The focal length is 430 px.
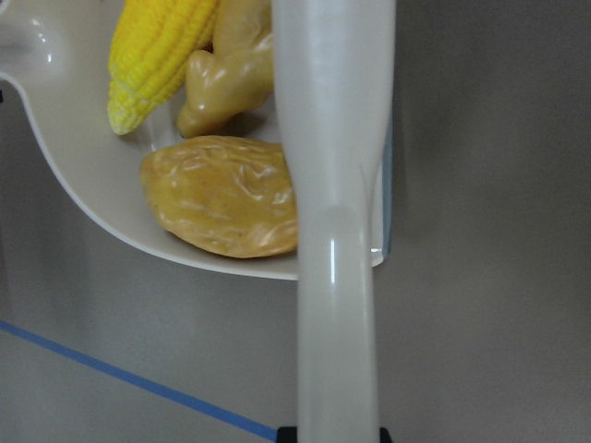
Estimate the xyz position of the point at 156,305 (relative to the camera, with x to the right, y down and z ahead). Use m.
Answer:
(-0.102, 0.062, 0.310)

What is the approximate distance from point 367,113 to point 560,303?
0.430 feet

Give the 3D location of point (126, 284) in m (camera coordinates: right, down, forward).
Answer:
(-0.128, 0.048, 0.320)

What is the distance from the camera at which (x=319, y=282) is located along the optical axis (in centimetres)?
12.8

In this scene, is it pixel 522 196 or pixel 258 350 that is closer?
pixel 522 196

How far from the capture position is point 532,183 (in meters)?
0.185

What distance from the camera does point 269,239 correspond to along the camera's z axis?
19.5 centimetres

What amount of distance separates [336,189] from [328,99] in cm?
2.8

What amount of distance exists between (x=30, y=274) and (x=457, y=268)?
13.96 inches

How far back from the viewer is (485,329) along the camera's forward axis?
0.680 feet

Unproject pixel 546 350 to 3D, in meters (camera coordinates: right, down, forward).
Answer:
(0.115, 0.060, 0.197)

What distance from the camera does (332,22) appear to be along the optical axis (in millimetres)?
131

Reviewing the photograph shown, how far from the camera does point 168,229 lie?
210 mm

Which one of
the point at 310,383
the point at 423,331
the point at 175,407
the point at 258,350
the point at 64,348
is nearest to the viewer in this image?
the point at 310,383

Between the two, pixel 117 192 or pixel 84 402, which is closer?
pixel 117 192

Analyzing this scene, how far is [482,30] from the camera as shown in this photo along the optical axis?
7.13 inches

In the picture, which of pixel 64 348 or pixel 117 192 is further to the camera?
pixel 64 348

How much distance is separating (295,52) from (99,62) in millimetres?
161

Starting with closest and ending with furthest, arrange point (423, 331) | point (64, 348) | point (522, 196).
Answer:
1. point (522, 196)
2. point (423, 331)
3. point (64, 348)

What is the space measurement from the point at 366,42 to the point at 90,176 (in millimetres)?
164

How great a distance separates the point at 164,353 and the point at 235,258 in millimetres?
149

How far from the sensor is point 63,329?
0.370 meters

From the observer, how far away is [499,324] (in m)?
0.204
